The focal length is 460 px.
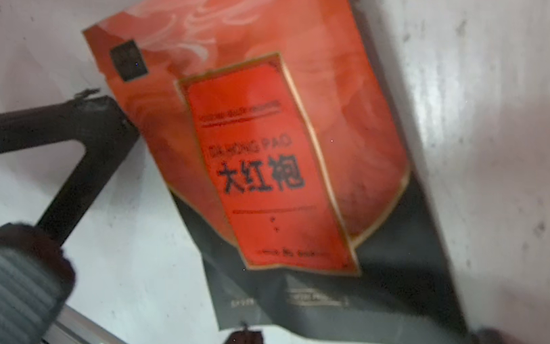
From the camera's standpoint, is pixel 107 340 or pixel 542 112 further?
pixel 107 340

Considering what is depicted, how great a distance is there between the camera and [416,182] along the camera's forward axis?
0.286 feet

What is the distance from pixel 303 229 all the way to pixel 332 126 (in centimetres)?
2.9

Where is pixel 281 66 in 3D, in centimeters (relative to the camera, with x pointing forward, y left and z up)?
(9.3, -0.2, 2.0)

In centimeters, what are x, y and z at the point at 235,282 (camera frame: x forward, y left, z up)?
(14.5, 1.0, -2.9)

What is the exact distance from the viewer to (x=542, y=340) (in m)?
0.084

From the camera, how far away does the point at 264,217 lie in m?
0.120

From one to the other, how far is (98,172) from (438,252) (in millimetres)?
101

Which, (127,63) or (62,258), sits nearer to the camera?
(62,258)

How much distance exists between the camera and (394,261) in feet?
0.324

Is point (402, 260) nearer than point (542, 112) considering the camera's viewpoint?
No

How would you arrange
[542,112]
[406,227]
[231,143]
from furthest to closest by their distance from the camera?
[231,143]
[406,227]
[542,112]

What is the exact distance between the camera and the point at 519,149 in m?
0.071

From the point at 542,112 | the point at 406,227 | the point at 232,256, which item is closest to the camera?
the point at 542,112

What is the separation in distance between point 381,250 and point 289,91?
38 millimetres

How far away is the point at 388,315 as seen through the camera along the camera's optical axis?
0.354ft

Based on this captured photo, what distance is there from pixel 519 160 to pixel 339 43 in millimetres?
38

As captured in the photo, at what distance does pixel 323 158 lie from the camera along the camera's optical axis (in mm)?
98

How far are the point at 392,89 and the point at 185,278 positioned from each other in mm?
117

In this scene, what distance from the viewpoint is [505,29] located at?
0.207 ft

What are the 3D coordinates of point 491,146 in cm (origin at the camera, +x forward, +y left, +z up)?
(7.4, -3.8, 0.4)

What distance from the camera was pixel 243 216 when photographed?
4.95 inches

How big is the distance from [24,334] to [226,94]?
0.058 m
